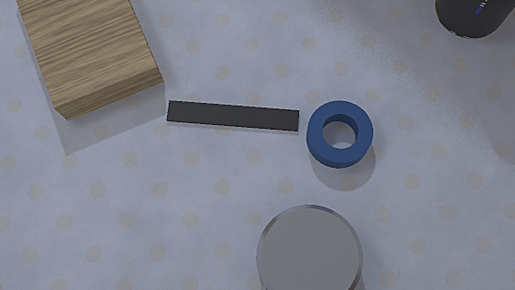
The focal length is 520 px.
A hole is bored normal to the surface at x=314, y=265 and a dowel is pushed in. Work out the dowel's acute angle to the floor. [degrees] 90
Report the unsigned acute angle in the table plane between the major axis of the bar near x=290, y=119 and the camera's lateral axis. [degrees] 5
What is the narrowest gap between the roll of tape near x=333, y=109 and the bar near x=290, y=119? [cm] 0.8
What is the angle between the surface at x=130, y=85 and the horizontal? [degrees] 90
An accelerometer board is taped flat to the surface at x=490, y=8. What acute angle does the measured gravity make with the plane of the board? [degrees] 0
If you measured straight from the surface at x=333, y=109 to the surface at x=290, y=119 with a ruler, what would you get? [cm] 4.1
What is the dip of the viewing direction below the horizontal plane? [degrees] 72
